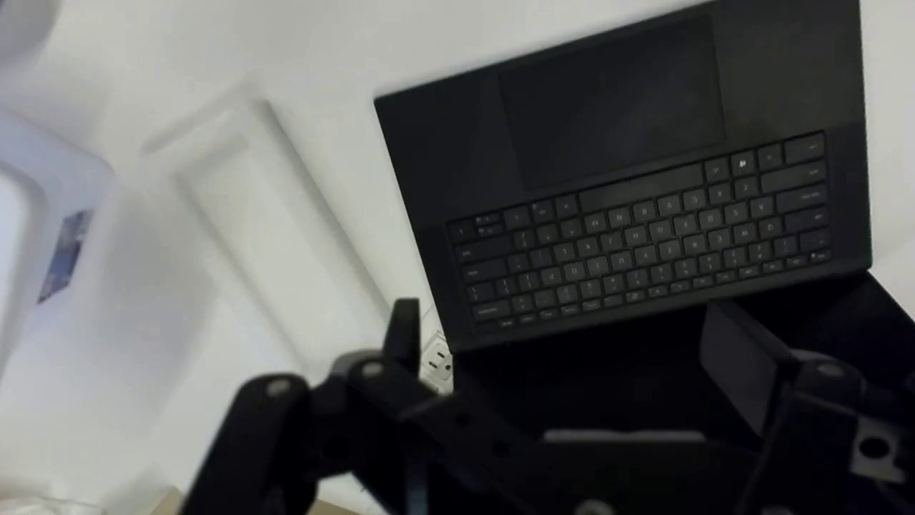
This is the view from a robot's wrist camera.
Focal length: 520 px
How wide is the keyboard @ (713, 222) from the gripper's point of view? Tell me briefly.
The keyboard @ (713, 222) measures 4.0 in across.

What is the true length of the keyboard @ (713, 222), not its size in pixels? Tell me briefly.
The span of the keyboard @ (713, 222) along its longest direction is 11.2 in.

I want to know how far the keyboard @ (713, 222) is from the camera. Tell me briefly.
The keyboard @ (713, 222) has a depth from the camera of 16.0 in.

